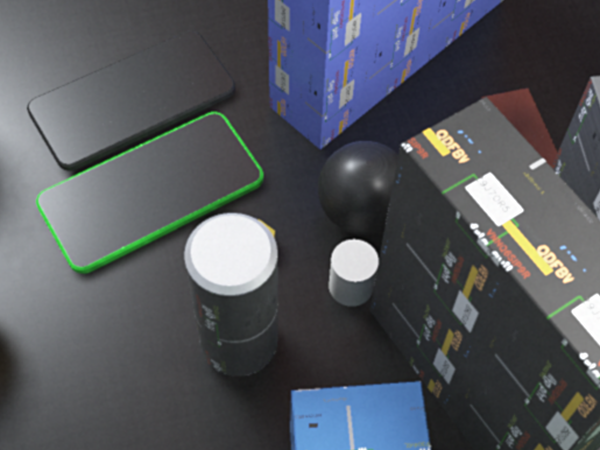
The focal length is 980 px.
<question>Where along the depth axis is the cylinder @ (353, 272), counting from the camera?
A. 46 cm B. 66 cm</question>
<answer>B</answer>
<question>Check whether the distance from the camera to pixel (227, 280) is below 40 cm.
A. Yes B. No</question>
<answer>B</answer>
<question>What's the z-distance of pixel (76, 299) from the camera?
A. 69 cm B. 151 cm</question>
<answer>A</answer>
<question>distance from camera to pixel (468, 49)?
A. 325 cm B. 81 cm C. 162 cm</question>
<answer>B</answer>
<question>Please tell me the depth of pixel (578, 159) as seen from the camera.
A. 147 cm B. 227 cm C. 95 cm D. 62 cm</question>
<answer>D</answer>
